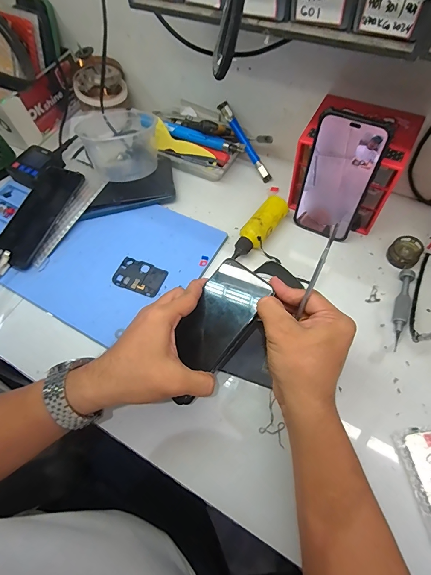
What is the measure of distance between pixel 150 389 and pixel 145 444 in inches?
4.01

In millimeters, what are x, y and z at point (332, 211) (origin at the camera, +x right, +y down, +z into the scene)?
(154, -100, 423)

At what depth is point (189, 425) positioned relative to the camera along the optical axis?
35.4cm

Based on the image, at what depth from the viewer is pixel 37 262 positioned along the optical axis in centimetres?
45.8

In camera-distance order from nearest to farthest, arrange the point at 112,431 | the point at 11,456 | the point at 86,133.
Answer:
the point at 11,456 < the point at 112,431 < the point at 86,133

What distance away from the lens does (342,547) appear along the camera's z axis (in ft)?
0.774

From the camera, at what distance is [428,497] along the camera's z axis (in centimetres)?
30.3

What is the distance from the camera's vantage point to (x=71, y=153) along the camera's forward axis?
570 mm

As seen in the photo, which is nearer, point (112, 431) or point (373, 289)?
point (112, 431)

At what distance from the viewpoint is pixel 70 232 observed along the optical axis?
48.0cm

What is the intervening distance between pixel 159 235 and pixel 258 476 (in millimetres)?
329

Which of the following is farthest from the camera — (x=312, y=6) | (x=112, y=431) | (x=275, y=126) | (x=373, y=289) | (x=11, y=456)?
(x=275, y=126)

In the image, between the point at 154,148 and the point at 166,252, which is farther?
the point at 154,148

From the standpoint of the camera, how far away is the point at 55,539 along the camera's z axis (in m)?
0.279

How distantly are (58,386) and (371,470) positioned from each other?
31.6 cm

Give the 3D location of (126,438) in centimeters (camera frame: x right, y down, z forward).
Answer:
(-9.8, 16.6, 35.5)

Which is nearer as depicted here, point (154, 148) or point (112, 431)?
point (112, 431)

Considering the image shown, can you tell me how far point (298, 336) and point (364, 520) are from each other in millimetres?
143

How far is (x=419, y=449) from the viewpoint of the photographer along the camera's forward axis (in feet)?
1.062

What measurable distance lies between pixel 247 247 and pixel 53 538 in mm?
367

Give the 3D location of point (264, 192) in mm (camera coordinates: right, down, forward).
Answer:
(78, -151, 509)

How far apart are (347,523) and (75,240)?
46.0 cm

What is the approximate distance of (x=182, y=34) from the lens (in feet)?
1.341
